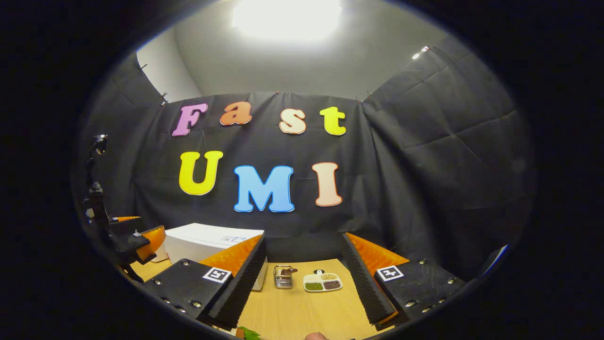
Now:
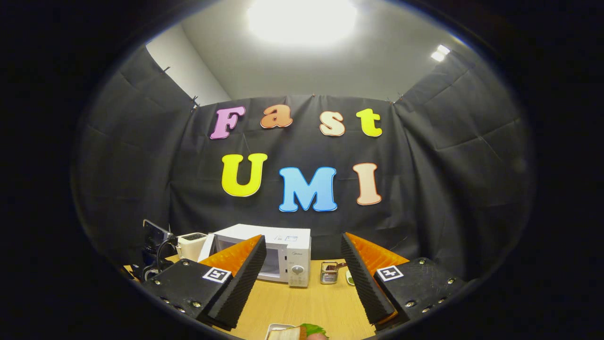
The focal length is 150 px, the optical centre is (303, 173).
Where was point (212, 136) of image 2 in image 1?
[174, 133]
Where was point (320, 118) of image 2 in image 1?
[280, 115]
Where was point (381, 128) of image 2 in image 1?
[346, 127]
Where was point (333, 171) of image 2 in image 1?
[290, 170]
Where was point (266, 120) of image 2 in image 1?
[226, 117]
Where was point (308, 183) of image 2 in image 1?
[264, 182]
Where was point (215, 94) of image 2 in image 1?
[187, 91]
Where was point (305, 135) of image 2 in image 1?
[263, 132]
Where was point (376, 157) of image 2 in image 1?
[337, 156]
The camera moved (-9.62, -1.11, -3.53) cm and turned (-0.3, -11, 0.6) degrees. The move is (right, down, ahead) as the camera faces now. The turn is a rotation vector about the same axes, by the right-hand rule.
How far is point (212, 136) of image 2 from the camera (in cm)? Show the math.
In image 1: (174, 133)
Lens distortion: too large to triangulate
Depth: about 99.1 cm
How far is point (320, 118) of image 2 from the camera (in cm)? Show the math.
In image 1: (280, 115)
Lens distortion: too large to triangulate
Depth: about 103.3 cm
